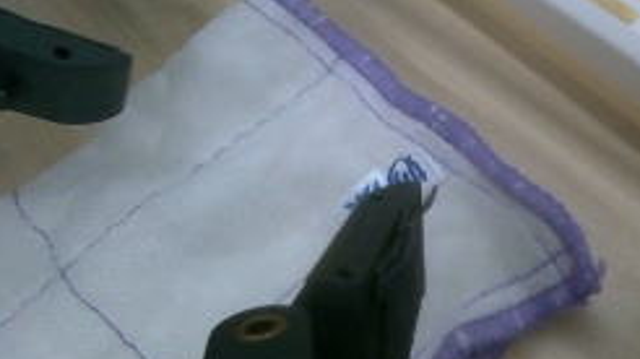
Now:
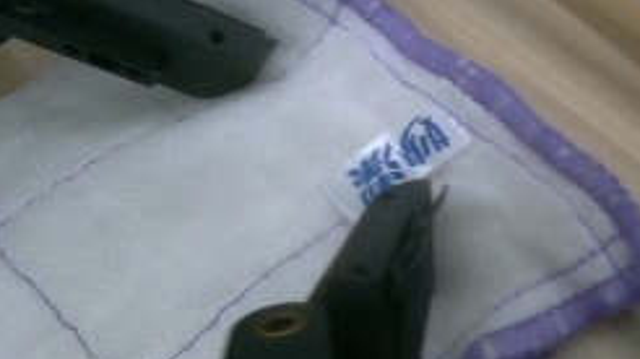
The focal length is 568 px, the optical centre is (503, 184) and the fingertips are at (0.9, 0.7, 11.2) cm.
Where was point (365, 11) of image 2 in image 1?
[358, 64]
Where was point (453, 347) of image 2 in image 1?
[433, 345]
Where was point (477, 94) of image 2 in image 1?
[447, 136]
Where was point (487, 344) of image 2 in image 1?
[460, 333]
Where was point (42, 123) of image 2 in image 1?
[91, 179]
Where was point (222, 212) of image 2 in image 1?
[243, 241]
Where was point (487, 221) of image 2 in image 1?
[460, 236]
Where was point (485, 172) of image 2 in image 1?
[457, 200]
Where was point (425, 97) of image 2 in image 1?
[406, 138]
